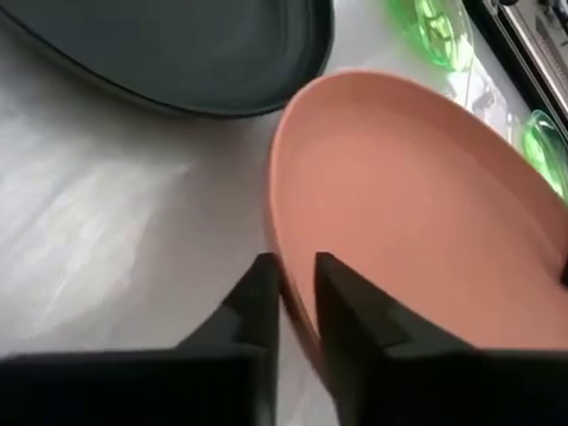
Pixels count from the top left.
How far away does the tan-orange plate at column 432, row 225 sit from the point where this was shot?
[1] 185 millimetres
[2] 578 millimetres
[3] 327 millimetres
[4] 1020 millimetres
-> [1]
How far does the camera sit from the spot at pixel column 178, row 259?
[1] 149 millimetres
[2] 69 millimetres
-> [1]
The tan-orange plate at column 432, row 225 is how far from the spot at pixel column 292, row 68?
[1] 68 millimetres
[2] 111 millimetres
-> [2]
Work out how far the desk at column 17, row 213 is from the camera's viewpoint.
[1] 117 millimetres
[2] 347 millimetres
[3] 201 millimetres
-> [1]
What's the straight distance from the spot at pixel column 94, row 175 over to the desk at column 17, row 213?
[1] 18 millimetres
[2] 29 millimetres
[3] 12 millimetres
-> [2]
